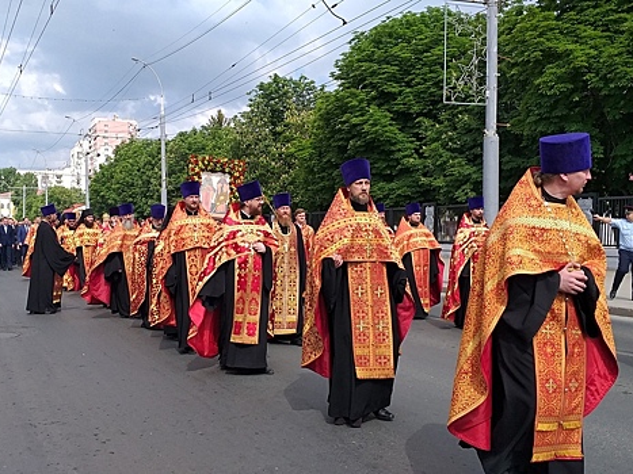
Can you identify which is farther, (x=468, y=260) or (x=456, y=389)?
(x=468, y=260)

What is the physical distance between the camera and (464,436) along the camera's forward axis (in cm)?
436

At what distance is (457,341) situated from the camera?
37.0 feet

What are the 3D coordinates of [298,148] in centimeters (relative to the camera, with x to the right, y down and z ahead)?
(-90, -449, 4157)

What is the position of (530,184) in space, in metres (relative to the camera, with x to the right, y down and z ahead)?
(1.11, -0.27, 4.32)

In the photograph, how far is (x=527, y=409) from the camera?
163 inches

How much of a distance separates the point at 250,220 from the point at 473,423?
4.81 meters

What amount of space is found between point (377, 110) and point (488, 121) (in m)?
16.5

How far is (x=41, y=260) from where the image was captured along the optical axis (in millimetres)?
14705

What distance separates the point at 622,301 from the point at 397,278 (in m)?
11.0

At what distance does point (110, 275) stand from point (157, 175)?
177ft

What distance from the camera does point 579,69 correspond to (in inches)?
1040

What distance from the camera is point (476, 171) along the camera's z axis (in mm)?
31480

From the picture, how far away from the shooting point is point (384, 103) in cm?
3505

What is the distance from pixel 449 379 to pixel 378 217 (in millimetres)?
2452

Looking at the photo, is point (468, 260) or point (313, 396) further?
point (468, 260)

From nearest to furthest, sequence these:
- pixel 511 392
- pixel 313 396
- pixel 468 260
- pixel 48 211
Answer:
pixel 511 392
pixel 313 396
pixel 468 260
pixel 48 211

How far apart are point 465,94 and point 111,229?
416 inches

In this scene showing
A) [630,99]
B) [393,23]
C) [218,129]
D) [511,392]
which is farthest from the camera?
[218,129]

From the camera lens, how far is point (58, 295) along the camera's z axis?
50.7 ft

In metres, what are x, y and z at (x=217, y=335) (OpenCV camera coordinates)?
(-1.11, 1.10, 9.15)

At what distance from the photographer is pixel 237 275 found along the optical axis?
866 centimetres

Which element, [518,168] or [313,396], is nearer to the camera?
[313,396]
